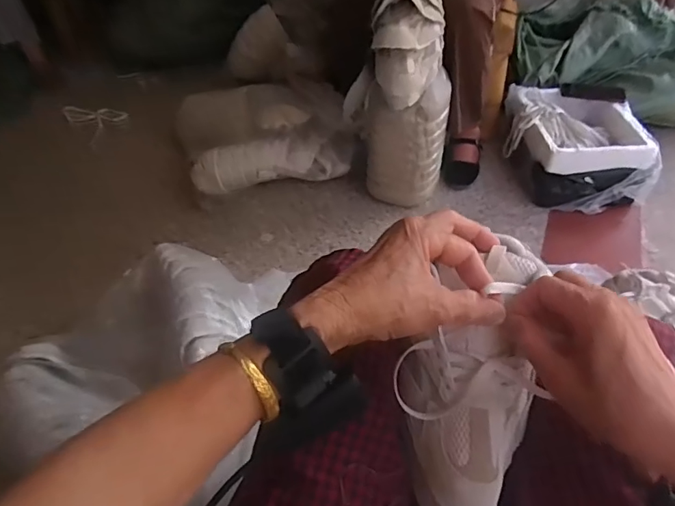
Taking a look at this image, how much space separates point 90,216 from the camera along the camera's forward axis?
147.5cm

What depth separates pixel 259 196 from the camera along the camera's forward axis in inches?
50.59

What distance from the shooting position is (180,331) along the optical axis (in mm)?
797

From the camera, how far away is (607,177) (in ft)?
3.678

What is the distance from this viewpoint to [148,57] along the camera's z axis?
1819mm

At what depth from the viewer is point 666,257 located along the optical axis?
101.8 cm

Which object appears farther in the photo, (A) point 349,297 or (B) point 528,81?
(B) point 528,81

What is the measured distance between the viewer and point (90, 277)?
3.658 ft

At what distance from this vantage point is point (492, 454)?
0.328m

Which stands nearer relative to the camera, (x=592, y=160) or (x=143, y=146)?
(x=592, y=160)

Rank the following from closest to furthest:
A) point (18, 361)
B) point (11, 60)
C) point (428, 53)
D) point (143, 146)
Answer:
point (18, 361) < point (428, 53) < point (143, 146) < point (11, 60)

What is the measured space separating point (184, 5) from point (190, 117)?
73.4 centimetres

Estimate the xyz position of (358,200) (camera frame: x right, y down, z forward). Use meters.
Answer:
(0.057, -0.138, 1.247)

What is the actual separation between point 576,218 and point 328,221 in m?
0.619

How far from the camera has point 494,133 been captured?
1438 mm

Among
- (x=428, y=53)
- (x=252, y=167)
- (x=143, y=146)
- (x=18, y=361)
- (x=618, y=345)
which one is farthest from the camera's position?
(x=143, y=146)

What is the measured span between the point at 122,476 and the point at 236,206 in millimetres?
1086

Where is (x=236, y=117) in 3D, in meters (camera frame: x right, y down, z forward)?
(-0.283, -0.379, 1.351)

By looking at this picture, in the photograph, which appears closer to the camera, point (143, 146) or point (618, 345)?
point (618, 345)

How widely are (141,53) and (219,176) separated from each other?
0.911 m

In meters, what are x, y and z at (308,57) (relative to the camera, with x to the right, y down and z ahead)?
(-0.099, -0.684, 1.679)

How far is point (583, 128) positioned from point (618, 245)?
0.311 meters

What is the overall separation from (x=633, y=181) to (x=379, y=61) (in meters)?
0.680
